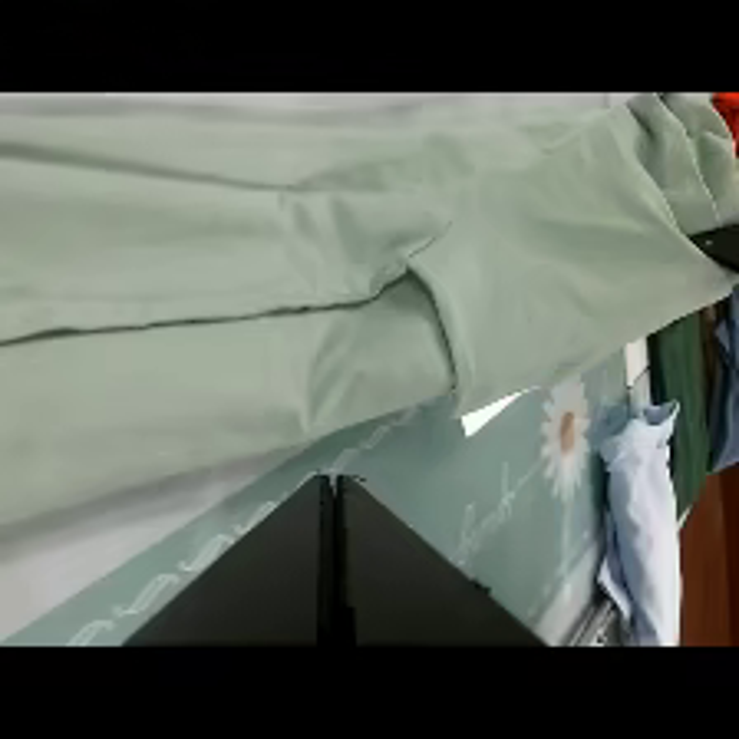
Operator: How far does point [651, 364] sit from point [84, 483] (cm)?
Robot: 78.3cm
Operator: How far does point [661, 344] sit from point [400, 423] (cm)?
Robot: 56.5cm
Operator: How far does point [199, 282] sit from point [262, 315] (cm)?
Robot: 4.4cm
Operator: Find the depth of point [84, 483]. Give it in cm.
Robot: 30.4cm
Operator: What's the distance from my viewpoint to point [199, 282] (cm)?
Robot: 34.9cm
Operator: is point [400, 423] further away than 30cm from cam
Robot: yes
